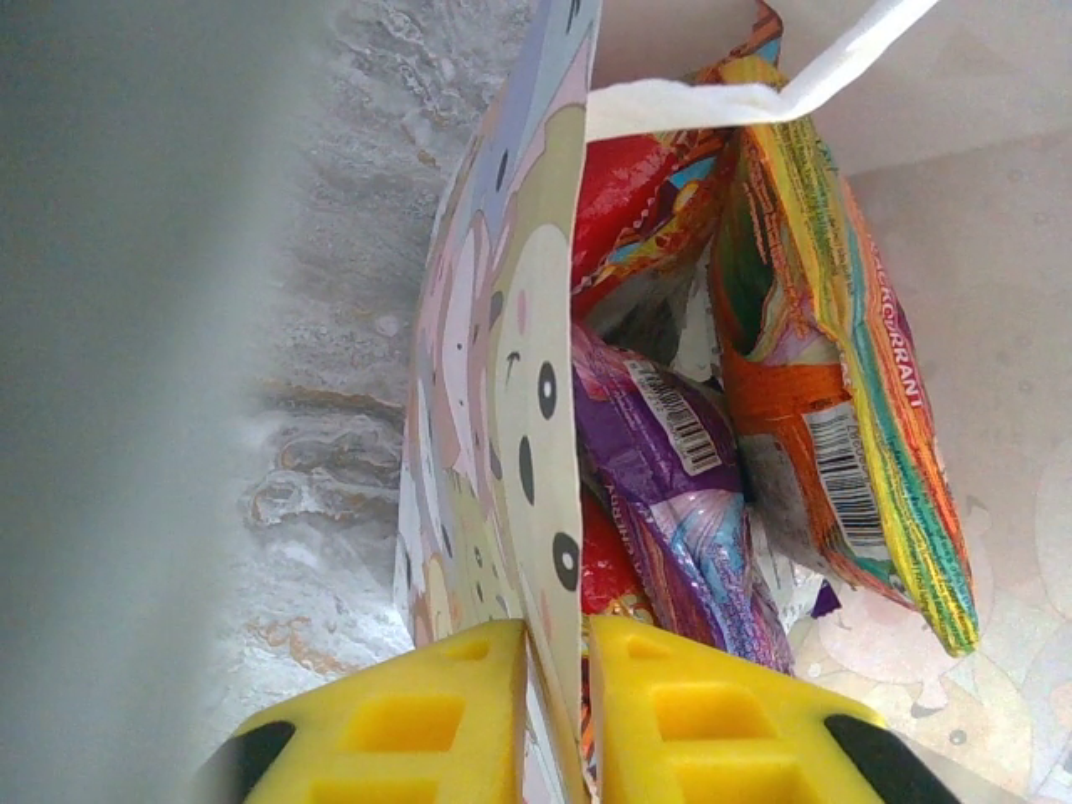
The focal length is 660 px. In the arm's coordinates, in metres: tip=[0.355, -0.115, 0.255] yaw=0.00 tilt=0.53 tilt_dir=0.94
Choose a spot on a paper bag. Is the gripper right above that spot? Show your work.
Paper bag: pixel (494, 335)
Going straight down, the gripper lands at: (513, 603)
Gap right in the picture ≈ -0.006 m
Gap up in the picture ≈ 0.045 m
Picture right, in the arm's axes = (cos(yaw), sin(yaw)) = (cos(0.00), sin(0.00)) = (1.000, 0.000)
Picture up, in the arm's axes = (-sin(yaw), cos(yaw)) = (0.000, 1.000)
Move = gap right × picture right + gap up × picture up = -0.006 × (1.000, 0.000) + 0.045 × (0.000, 1.000) = (-0.006, 0.045) m
Target = tip + move = (0.355, -0.115) + (-0.006, 0.045) = (0.349, -0.070) m
Length of the move = √((-0.006)² + 0.045²) = 0.045 m
Lined up (within 0.02 m)? 0.045 ≥ 0.02, so no
